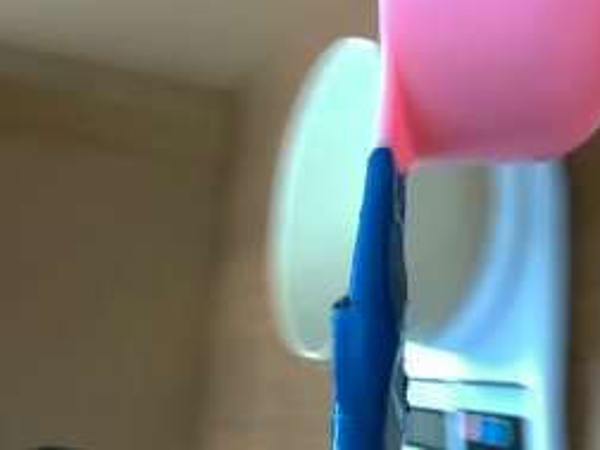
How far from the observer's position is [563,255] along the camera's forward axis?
0.36 metres

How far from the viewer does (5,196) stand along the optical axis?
43.88 inches

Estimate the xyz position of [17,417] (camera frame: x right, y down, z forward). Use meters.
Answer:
(-0.379, 0.262, 1.083)

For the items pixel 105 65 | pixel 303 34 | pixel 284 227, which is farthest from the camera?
pixel 105 65

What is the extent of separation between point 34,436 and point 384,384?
3.625 ft

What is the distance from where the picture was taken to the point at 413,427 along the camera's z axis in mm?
457

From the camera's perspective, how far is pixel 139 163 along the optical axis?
116.5 cm

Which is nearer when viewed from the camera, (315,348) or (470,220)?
(470,220)

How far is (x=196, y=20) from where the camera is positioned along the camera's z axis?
0.97 meters

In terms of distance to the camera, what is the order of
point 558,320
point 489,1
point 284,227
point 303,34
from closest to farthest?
point 489,1, point 558,320, point 284,227, point 303,34

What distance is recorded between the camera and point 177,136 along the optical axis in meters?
1.18

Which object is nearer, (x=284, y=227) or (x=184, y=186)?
(x=284, y=227)

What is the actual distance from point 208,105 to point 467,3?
1112 millimetres

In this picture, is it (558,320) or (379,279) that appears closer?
(379,279)

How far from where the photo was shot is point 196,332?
45.74 inches

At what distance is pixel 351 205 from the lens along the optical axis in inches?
18.80

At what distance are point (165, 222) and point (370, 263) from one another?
1101 millimetres

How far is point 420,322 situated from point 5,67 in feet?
3.06

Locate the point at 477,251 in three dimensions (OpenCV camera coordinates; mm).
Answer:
(85, 12, 362)

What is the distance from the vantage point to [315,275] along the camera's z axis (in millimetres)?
467

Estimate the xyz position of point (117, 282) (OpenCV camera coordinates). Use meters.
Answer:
(-0.257, 0.082, 1.139)

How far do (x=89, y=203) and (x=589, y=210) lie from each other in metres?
0.90

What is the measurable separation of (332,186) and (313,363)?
262 millimetres
